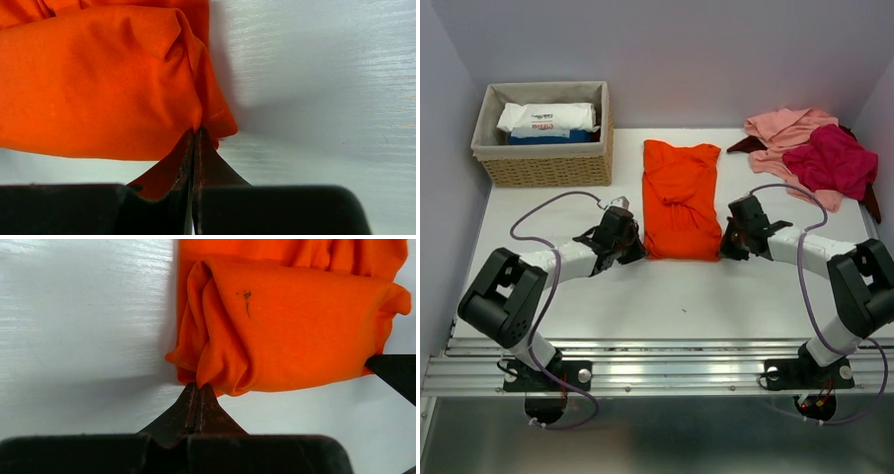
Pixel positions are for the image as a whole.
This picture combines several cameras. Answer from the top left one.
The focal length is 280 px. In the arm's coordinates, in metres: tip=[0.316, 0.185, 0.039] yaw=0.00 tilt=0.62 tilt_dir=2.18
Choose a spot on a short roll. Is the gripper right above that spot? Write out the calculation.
Short roll: pixel (85, 91)
Where the gripper would land: (204, 122)
Offset right in the image ≈ -0.061 m
Offset up in the image ≈ 0.021 m
Image right, in the arm's axes = (cos(yaw), sin(yaw)) = (cos(0.00), sin(0.00)) = (1.000, 0.000)
Image up, in the arm's axes = (-sin(yaw), cos(yaw)) = (0.000, 1.000)
Move = offset right · image right + offset up · image up = -0.061 · (1.000, 0.000) + 0.021 · (0.000, 1.000) = (-0.061, 0.021) m
Target = tip + move = (0.316, 0.185) + (-0.061, 0.021) = (0.255, 0.206) m
Length of the move = √((-0.061)² + 0.021²) = 0.065 m
Lined up (within 0.02 m)? 0.065 ≥ 0.02, so no
